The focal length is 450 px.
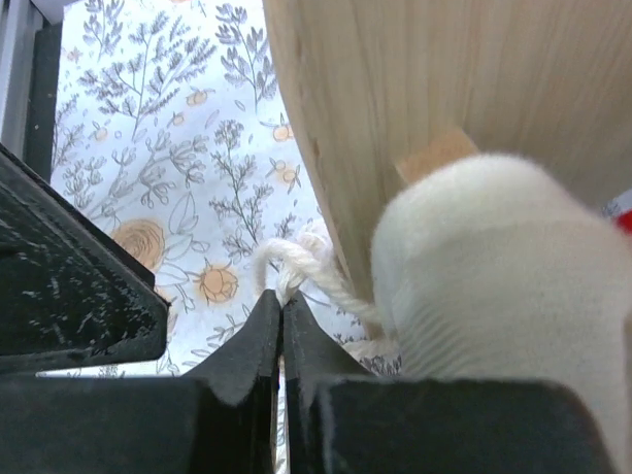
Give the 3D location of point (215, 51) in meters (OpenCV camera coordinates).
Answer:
(-0.067, -0.123, 0.292)

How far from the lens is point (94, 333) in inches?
3.44

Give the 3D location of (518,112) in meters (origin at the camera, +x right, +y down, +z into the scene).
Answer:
(0.037, -0.023, 0.085)

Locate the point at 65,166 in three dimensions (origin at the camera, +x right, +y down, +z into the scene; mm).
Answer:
(-159, -45, 271)

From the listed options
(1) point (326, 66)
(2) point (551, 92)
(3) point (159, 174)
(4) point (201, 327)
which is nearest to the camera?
(1) point (326, 66)

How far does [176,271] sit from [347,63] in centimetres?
18.0

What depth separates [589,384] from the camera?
5.0 cm

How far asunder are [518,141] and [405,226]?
40mm

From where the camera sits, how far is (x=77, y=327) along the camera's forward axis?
0.281ft

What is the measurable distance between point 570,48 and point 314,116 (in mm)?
48

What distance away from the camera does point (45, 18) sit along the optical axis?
390mm

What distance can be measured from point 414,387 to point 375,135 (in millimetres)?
49

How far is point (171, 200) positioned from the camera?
0.794 feet

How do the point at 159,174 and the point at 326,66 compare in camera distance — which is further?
the point at 159,174

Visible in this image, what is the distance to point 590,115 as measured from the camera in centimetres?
9.8

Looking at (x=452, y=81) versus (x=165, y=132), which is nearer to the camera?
(x=452, y=81)

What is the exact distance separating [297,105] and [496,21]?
32mm

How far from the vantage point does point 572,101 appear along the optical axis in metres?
0.091

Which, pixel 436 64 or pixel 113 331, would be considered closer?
pixel 436 64

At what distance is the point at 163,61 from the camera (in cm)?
29.9

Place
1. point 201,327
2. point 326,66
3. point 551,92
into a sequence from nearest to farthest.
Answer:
point 326,66
point 551,92
point 201,327

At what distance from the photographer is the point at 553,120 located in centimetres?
9.3

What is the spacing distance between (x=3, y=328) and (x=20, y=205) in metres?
0.023
